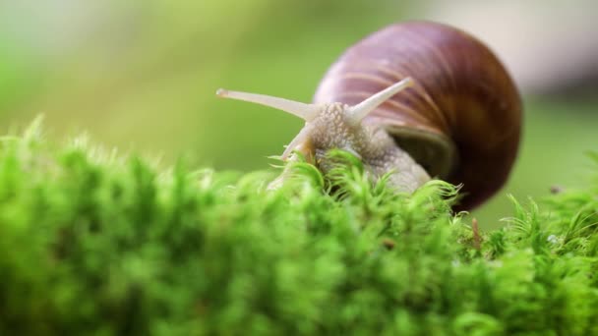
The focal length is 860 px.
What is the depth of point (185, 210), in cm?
8.9
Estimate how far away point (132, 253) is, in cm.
8.4
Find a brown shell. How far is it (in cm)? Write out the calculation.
Pixel: (438, 102)
Opposite edges: (359, 41), (512, 161)
Size in the image = sqrt((512 - 359)^2 + (161 - 41)^2) = 194 px
Real size: about 3.6 cm
Distance from the camera = focal length * real size / size in the image = 860 * 3.6 / 194 = 16.0 cm
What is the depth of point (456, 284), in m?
0.094
